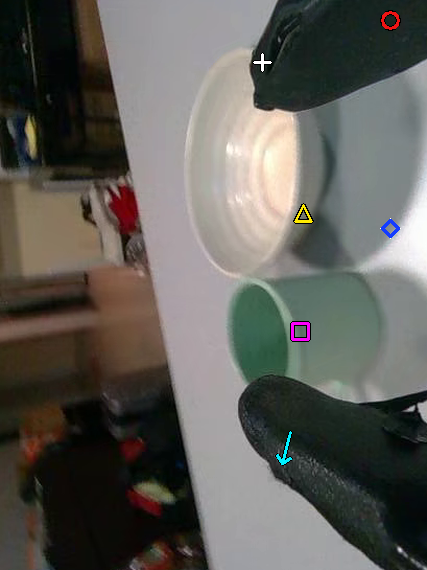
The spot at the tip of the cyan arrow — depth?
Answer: About 7.4 centimeters.
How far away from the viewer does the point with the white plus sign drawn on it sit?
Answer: Roughly 8.6 centimeters from the viewpoint.
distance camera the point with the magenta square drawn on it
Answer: It's roughly 25.5 centimeters from the lens.
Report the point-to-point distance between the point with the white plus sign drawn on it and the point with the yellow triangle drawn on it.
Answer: Roughly 20.2 centimeters in a straight line.
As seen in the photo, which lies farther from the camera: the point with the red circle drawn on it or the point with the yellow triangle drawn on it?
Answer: The point with the yellow triangle drawn on it, it's more distant.
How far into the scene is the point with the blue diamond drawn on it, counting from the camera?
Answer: Looks like 27.1 centimeters.
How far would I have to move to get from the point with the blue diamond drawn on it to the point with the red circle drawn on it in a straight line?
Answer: About 22.0 centimeters apart.
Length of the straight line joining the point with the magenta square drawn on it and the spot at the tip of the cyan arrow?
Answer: Around 18.6 centimeters, point to point.
